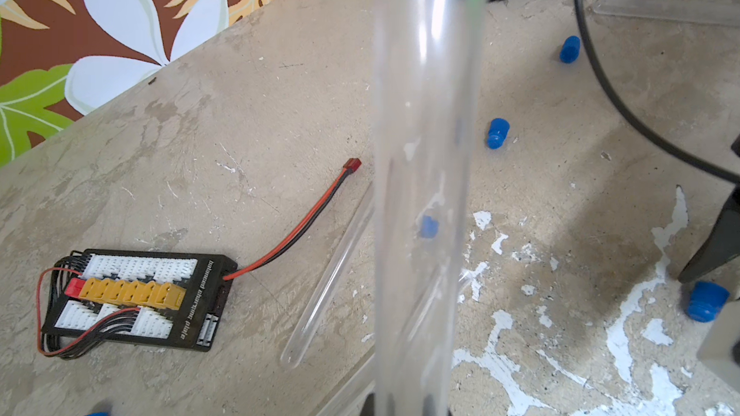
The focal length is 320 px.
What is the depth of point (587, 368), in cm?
19.6
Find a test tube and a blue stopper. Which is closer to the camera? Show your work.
Test tube: at (672, 10), depth ≈ 31.0 cm
Blue stopper: at (709, 295), depth ≈ 19.1 cm
Depths: 19.1 < 31.0
Closer: blue stopper
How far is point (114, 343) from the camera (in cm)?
25.0
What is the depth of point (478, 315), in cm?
21.9
